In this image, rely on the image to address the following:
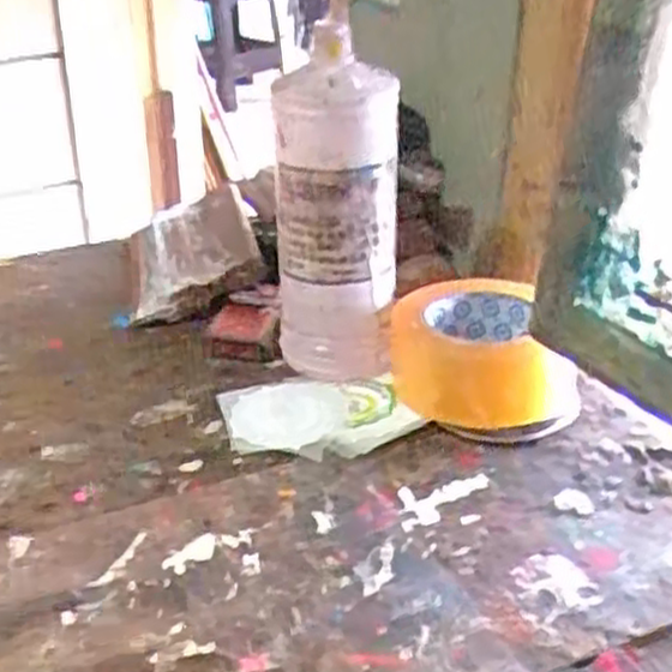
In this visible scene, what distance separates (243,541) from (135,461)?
100 millimetres

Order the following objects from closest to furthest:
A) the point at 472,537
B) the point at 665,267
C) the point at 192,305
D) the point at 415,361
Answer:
the point at 665,267 → the point at 472,537 → the point at 415,361 → the point at 192,305

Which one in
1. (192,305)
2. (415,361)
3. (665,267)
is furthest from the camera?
(192,305)

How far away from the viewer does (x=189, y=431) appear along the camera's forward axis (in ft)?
1.99

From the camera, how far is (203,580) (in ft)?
1.61

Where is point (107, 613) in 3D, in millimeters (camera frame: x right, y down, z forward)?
(-115, 140, 472)

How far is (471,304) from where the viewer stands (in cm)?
64.9

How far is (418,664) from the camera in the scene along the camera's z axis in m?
0.44

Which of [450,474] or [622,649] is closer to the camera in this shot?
[622,649]

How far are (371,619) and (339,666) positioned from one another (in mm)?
34

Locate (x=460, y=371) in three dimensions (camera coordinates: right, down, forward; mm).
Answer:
(80, 23, 605)

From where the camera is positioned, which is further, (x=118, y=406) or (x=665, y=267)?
(x=118, y=406)

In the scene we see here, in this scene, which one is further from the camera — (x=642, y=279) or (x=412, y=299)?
(x=412, y=299)

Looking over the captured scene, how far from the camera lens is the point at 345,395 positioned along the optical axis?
64.2 centimetres

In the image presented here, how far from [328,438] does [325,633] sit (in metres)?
0.16

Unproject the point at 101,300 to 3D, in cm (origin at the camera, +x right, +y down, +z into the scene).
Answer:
(-19.1, -2.9, 76.0)

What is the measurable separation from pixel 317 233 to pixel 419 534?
0.677 ft

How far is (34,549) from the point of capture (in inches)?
19.97

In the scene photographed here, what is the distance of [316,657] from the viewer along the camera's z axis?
45.0 centimetres

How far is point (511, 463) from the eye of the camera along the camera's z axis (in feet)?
1.88

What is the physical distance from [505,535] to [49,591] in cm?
24.7

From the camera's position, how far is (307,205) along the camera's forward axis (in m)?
0.60

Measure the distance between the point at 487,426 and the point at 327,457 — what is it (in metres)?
0.10
